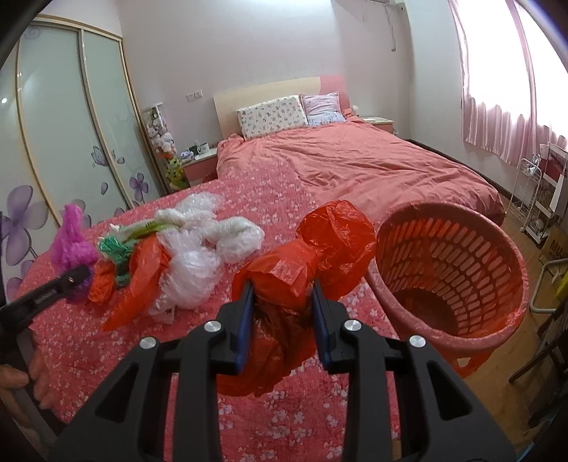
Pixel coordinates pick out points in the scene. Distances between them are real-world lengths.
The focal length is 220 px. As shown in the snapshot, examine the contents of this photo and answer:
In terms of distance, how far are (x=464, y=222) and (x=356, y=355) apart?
393 mm

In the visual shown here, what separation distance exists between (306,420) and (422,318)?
38.9 centimetres

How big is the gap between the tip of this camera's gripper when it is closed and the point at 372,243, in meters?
0.065

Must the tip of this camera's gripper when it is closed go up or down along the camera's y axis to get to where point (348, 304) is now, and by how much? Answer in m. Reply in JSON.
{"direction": "down", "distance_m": 0.036}

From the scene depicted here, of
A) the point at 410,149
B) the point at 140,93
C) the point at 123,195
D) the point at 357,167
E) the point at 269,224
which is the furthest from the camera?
the point at 140,93

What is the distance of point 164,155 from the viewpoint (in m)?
2.042

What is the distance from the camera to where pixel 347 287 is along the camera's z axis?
0.129m

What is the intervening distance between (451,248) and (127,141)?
244.1cm

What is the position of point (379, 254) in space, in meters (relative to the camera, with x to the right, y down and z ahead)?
(0.156, 0.035, 0.329)

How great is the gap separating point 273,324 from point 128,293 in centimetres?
18.5

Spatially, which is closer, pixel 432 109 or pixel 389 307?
pixel 389 307

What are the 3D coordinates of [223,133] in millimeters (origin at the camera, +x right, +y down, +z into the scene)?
(-646, -1068, 2126)

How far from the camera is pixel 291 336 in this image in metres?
0.100

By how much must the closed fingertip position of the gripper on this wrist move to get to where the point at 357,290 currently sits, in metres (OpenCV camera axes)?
(0.079, 0.025, 0.090)

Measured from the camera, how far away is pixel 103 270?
0.301 metres

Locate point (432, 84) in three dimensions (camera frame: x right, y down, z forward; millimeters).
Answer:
(1901, -1890, 1786)

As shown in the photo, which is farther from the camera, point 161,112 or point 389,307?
point 161,112

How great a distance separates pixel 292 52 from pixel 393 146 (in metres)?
1.643

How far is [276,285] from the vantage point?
0.104m

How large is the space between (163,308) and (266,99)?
7.716 feet

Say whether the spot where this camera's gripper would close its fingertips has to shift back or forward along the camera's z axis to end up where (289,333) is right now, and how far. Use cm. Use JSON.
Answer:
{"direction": "back", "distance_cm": 2.9}

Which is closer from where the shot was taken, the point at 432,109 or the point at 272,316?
the point at 272,316

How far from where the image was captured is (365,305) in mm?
203

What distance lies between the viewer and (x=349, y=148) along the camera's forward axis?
4.588ft

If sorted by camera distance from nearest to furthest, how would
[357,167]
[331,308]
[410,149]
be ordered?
[331,308] → [357,167] → [410,149]

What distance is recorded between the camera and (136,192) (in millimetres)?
1719

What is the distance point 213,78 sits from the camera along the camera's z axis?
1.840m
